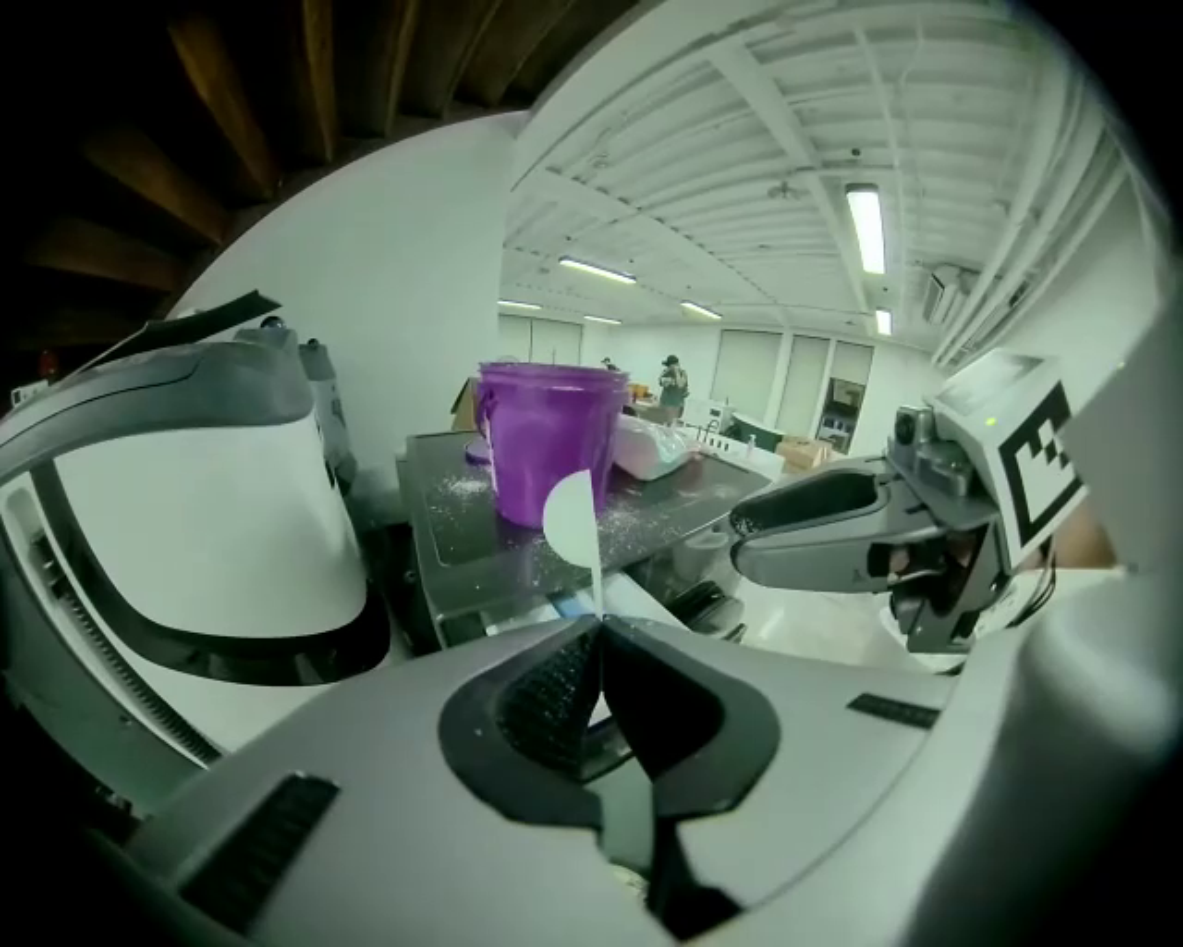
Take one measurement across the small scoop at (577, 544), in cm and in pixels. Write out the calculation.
Actual size ≈ 2.3 cm
Edges: (551, 549), (598, 542)
Size in the image = sqrt((598 - 551)^2 + (549 - 542)^2) = 48 px
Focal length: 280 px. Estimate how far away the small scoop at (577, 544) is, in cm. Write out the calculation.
Depth = focal length * actual size / size in the image = 280 * 2.3 / 48 = 13.4 cm
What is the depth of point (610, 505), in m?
0.36
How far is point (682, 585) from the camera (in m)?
0.35
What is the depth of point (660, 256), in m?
2.89
